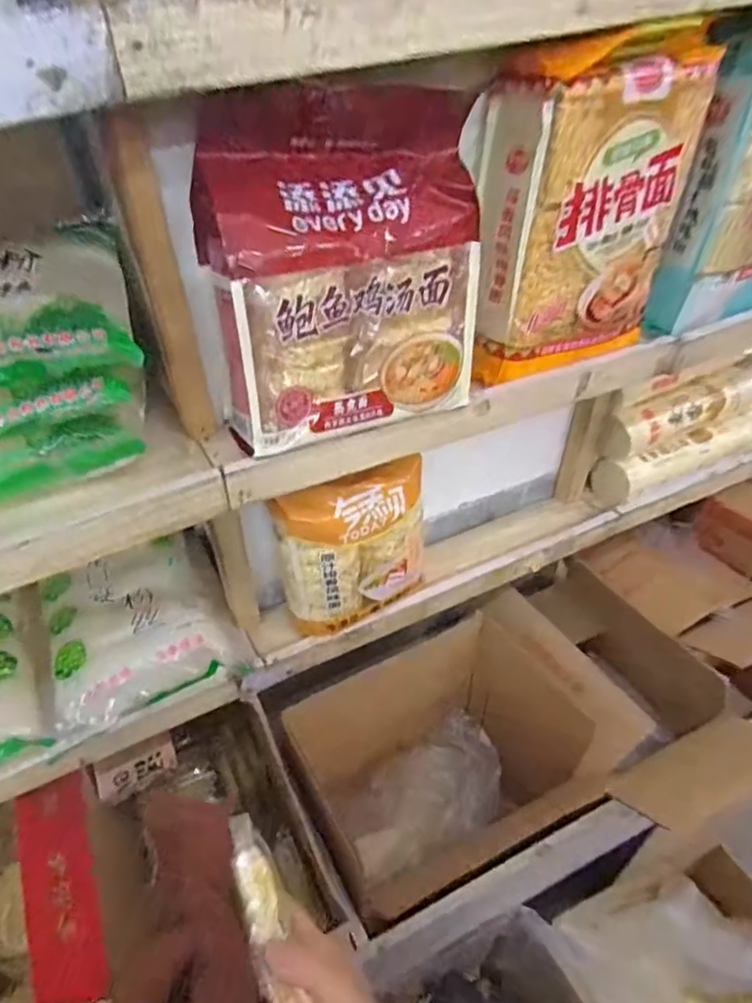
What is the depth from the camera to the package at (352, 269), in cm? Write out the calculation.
Edge pixels: (291, 83), (291, 450)
True size parallel to the image plane ≈ 29.7 cm
Apparent size = 450 − 83 = 367 px
Focal length ≈ 580 px
Depth = focal length × true size / apparent size = 580 × 29.7 / 367 = 46.9 cm
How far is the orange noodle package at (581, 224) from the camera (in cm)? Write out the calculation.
Edge pixels: (706, 15), (477, 384)
True size parallel to the image plane ≈ 40.3 cm
Apparent size = √((706 − 477)² + (384 − 15)²) = 434 px
Depth = focal length × true size / apparent size = 580 × 40.3 / 434 = 53.9 cm
